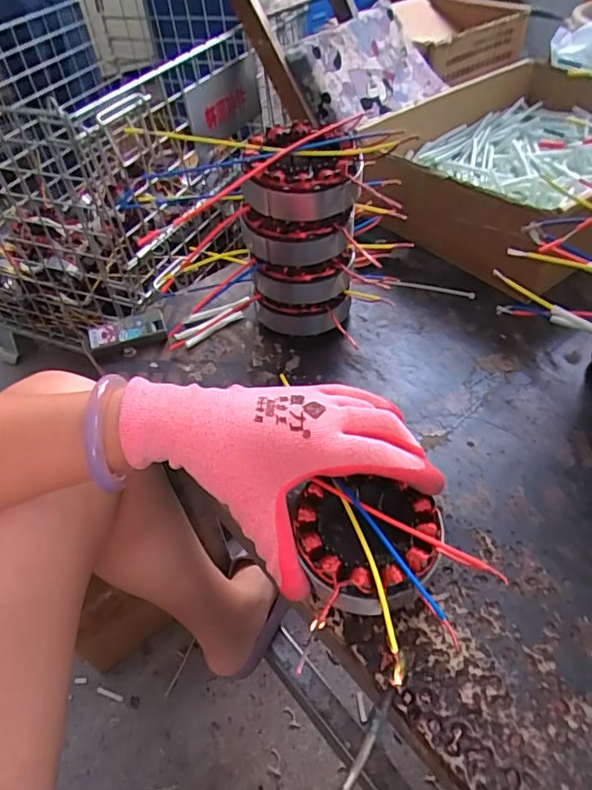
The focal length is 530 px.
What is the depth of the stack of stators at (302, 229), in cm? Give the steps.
Opposite edges: (305, 123), (287, 336)
Physical size ≈ 17.3 cm
Size in the image = √((305 − 287)² + (336 − 123)²) = 214 px
Distance from the camera = focal length × physical size / size in the image = 530 × 17.3 / 214 = 42.8 cm
